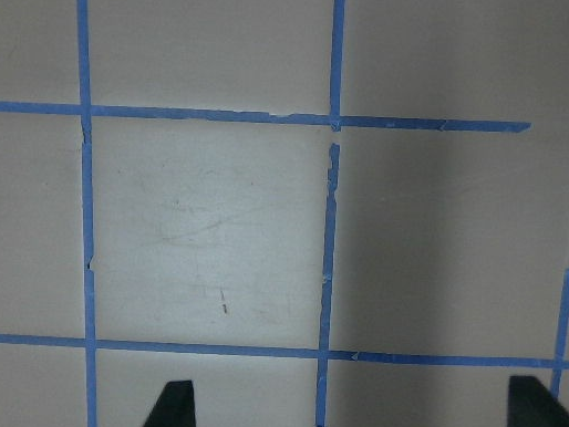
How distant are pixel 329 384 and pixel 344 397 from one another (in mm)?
22

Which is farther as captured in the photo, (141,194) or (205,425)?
(205,425)

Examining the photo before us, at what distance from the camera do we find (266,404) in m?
0.544

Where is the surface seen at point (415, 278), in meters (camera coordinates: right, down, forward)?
(0.132, 0.065, 0.511)

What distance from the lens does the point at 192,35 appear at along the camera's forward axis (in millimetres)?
482

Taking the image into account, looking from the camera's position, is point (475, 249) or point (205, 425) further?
point (205, 425)

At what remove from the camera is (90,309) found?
53.7cm

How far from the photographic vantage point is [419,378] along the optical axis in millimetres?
530

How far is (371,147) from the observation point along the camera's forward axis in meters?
0.490

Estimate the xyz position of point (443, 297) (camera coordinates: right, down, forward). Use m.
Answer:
(0.160, 0.084, 0.513)

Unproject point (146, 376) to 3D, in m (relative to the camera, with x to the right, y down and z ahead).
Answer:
(-0.143, 0.170, 0.546)

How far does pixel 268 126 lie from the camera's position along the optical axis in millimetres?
493

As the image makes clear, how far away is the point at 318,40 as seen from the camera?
18.73 inches

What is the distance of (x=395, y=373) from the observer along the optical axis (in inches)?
20.86

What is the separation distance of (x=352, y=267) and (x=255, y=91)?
19.7cm

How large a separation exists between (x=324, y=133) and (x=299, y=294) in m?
0.164

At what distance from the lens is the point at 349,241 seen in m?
0.508

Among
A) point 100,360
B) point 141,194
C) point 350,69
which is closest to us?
point 350,69

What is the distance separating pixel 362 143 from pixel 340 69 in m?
0.073

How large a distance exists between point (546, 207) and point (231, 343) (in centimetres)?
34.2

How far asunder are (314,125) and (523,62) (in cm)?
20.3

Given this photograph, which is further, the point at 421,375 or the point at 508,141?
the point at 421,375

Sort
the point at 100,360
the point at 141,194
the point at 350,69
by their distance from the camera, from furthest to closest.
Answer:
the point at 100,360 → the point at 141,194 → the point at 350,69
